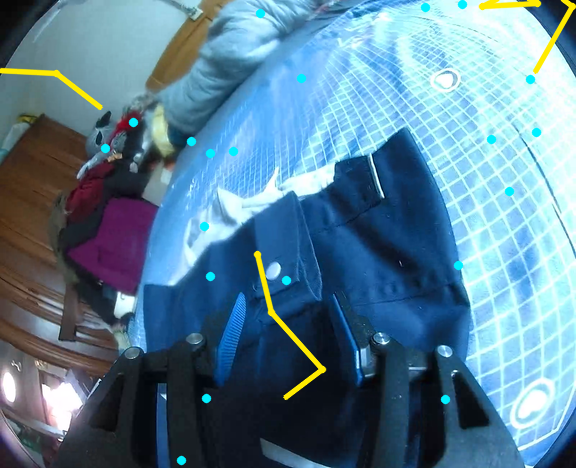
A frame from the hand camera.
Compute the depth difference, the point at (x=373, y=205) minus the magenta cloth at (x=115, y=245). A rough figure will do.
-75cm.
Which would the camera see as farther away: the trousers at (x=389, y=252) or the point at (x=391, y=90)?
The point at (x=391, y=90).
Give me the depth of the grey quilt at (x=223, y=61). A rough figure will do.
63cm.
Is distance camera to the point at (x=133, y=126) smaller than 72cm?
No.
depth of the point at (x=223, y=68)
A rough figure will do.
65cm.
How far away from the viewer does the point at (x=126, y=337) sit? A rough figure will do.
81cm.
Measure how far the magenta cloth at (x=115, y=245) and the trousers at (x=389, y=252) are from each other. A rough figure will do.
124cm.
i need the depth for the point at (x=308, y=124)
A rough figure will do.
27cm.
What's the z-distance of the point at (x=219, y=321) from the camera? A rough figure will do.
9cm.
